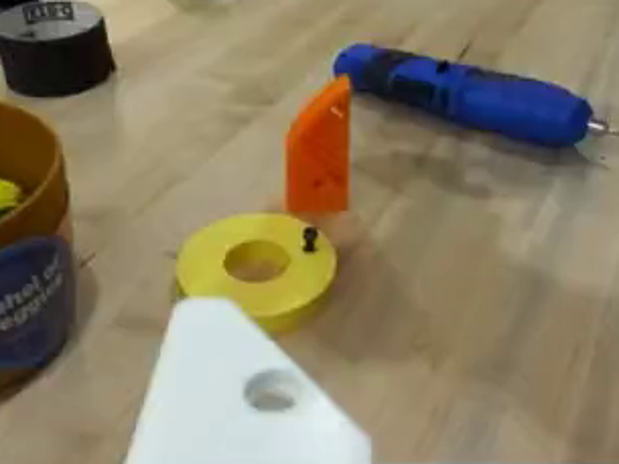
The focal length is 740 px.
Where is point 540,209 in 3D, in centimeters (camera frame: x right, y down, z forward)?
(15.4, -1.5, 48.1)

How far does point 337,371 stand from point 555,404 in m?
0.108

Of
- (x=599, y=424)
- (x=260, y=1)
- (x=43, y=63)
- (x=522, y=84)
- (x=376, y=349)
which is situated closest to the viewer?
(x=599, y=424)

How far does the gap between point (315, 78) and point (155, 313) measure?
29.8 cm

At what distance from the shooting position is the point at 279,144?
0.544 meters

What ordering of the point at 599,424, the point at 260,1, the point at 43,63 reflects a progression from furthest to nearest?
the point at 260,1
the point at 43,63
the point at 599,424

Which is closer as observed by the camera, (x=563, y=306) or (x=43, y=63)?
(x=563, y=306)

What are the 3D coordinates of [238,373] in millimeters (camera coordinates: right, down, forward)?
(-13, 26, 136)

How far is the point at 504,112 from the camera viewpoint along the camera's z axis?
52.8cm

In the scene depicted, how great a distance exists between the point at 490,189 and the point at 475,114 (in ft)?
0.241

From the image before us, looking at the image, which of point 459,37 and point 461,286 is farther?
point 459,37

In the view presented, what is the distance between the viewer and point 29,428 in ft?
1.151

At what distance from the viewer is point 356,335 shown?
1.290ft

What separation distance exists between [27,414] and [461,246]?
25.5cm

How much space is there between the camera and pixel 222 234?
43.6 centimetres

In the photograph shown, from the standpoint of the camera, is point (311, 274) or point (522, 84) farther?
point (522, 84)

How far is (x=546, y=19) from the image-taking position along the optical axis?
2.427ft

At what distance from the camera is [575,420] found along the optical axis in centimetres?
34.7

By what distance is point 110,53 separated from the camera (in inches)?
24.78

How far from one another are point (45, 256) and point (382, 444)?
17.4 cm

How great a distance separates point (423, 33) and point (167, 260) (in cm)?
39.0

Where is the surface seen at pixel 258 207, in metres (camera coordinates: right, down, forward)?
(-0.032, -0.016, 0.483)

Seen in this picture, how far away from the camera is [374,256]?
1.459 ft
